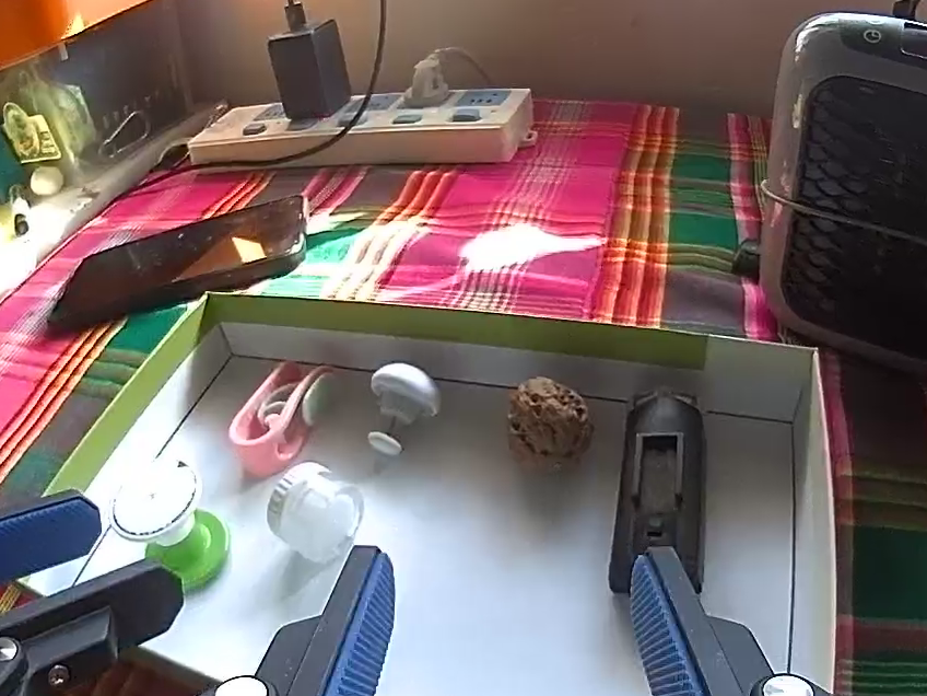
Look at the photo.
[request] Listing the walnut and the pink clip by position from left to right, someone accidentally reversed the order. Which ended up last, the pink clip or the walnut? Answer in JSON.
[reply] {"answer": "the pink clip"}
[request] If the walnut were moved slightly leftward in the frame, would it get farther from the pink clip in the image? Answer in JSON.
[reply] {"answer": "no"}
